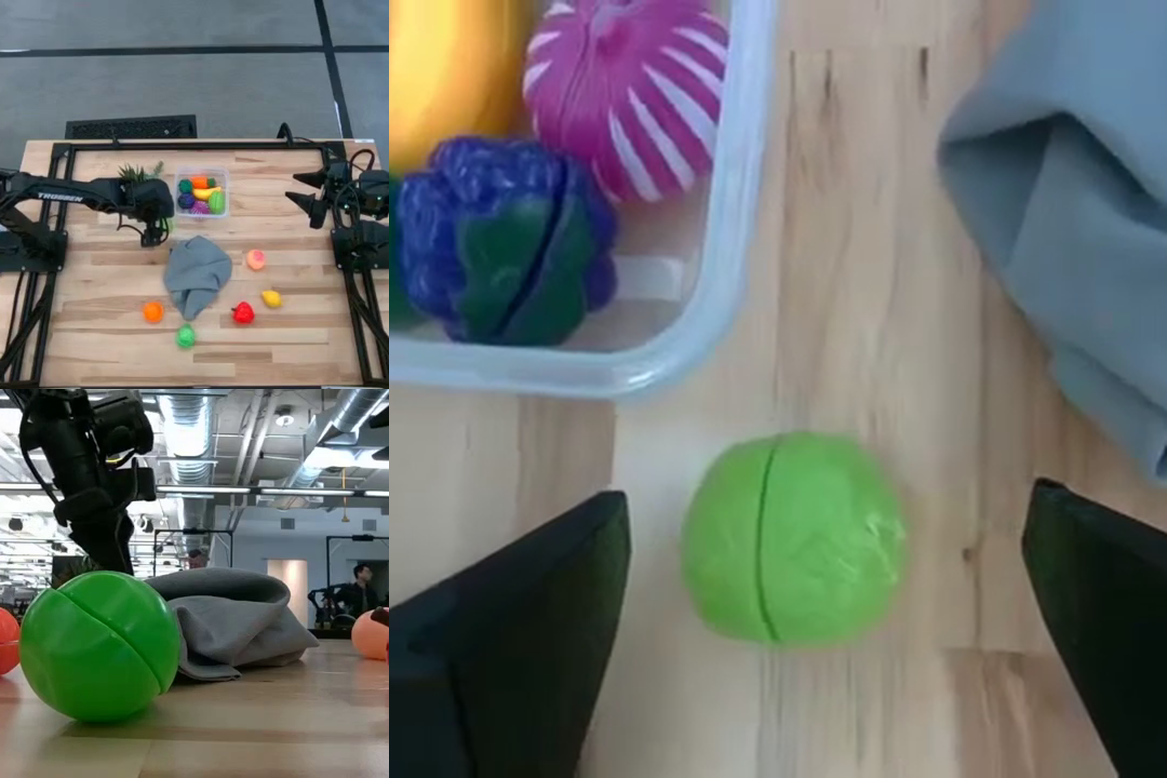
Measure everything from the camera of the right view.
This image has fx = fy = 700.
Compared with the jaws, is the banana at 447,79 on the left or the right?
Left
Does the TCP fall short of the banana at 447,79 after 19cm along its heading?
Nope
